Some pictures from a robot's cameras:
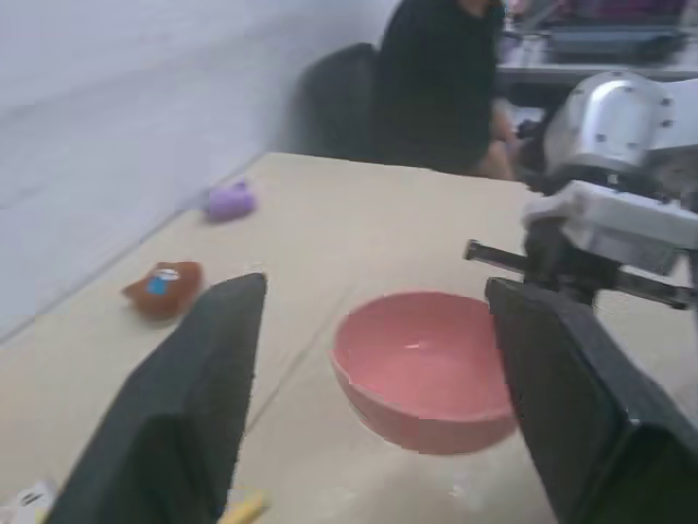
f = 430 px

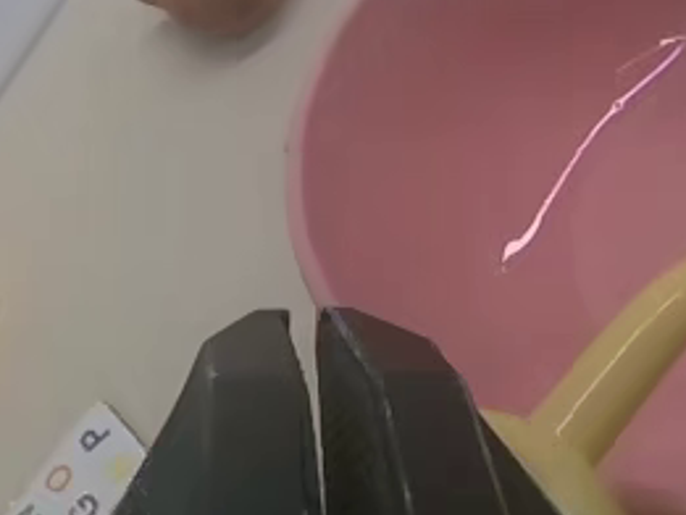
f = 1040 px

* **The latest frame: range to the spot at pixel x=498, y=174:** 0.218 metres.
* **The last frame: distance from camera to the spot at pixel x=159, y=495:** 0.069 metres.
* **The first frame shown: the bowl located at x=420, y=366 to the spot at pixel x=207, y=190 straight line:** 0.686 metres.
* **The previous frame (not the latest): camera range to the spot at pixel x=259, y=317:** 0.096 metres.
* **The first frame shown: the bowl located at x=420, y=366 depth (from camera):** 0.270 metres.
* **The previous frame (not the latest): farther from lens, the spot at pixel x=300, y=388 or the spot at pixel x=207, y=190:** The spot at pixel x=207, y=190.
